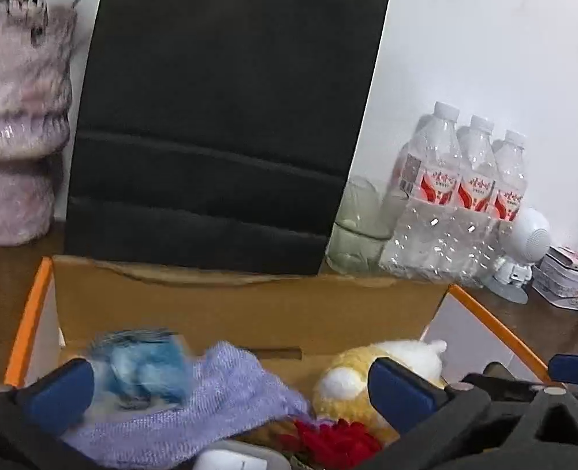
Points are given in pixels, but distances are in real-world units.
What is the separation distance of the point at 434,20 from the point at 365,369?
0.44 m

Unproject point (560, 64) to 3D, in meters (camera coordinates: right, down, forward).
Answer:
(0.425, -0.261, 0.528)

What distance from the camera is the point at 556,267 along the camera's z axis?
61.6 centimetres

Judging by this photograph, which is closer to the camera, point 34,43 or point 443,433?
point 443,433

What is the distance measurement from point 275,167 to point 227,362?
7.46 inches

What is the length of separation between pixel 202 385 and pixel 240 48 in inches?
10.80

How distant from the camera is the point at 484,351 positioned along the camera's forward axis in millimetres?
319

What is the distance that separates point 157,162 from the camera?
0.37 m

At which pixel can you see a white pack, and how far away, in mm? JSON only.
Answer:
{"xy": [234, 466], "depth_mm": 146}

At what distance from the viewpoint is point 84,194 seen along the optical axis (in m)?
0.36

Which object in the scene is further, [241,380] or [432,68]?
[432,68]

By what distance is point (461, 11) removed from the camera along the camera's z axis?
1.556 feet

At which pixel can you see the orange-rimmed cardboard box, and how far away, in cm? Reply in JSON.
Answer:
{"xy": [234, 307], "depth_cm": 29.5}

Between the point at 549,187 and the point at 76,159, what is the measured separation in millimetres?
671

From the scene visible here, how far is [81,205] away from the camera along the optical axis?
0.36m

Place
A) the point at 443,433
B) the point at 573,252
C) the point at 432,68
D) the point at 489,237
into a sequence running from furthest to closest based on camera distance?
the point at 573,252 > the point at 489,237 > the point at 432,68 > the point at 443,433

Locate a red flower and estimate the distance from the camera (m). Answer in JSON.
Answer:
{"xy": [332, 440], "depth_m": 0.197}

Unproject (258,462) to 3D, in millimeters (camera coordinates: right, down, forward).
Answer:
(-10, 88, 152)

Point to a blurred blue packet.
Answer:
(141, 365)

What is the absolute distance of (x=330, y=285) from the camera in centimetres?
31.6

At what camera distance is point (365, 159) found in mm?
534

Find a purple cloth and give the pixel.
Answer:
[199, 412]

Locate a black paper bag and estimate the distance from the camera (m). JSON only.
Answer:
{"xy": [227, 116], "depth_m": 0.367}
